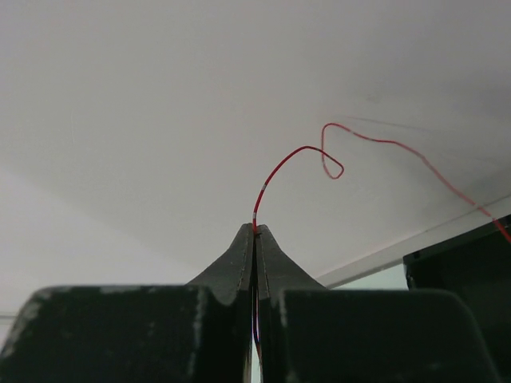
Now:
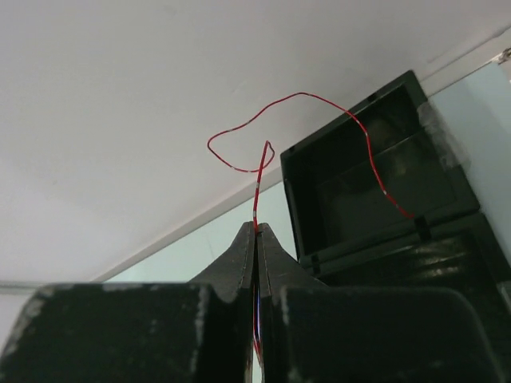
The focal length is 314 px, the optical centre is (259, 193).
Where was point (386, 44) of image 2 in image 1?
out of view
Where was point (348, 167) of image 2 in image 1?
[480, 266]
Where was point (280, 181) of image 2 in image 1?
[398, 262]
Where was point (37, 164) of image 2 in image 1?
[181, 253]
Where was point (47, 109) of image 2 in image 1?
[193, 221]
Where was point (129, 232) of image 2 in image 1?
hidden
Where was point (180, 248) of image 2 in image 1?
hidden
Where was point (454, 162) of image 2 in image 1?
out of view
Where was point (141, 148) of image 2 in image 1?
hidden
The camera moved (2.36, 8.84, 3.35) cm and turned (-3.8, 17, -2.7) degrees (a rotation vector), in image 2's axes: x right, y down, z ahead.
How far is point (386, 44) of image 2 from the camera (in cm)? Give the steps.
Same point in image 1: out of view, so can't triangulate
Depth by eye ≈ 28.6 cm
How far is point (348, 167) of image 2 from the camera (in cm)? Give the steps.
Same point in image 1: (480, 266)
Lens distortion: small
Corrected for the turn = (480, 266) rotated by (3.8, -17, 2.7) degrees = (358, 243)
Parallax in y = 243 - 167 = 76 px
Pixels from centre = 243 - 193 = 50 px
Depth = (focal length · move down - pixels from centre · move ahead) / parallax = (314 · 8.84 - 50 · 3.35) / 76 = (2775.76 - 167.5) / 76 = 2608.26 / 76 = 34.3 cm
